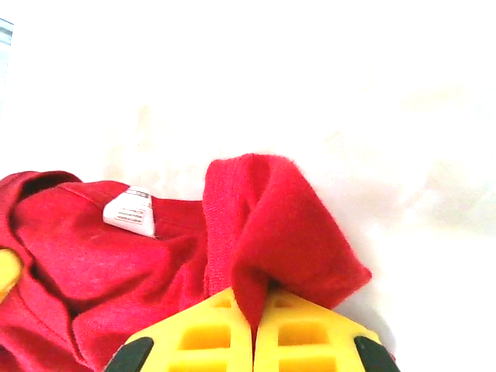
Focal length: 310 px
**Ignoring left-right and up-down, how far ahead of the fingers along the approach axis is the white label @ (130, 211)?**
58 millimeters

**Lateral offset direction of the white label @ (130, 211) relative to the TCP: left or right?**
left

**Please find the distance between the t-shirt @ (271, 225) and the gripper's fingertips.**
31 millimeters

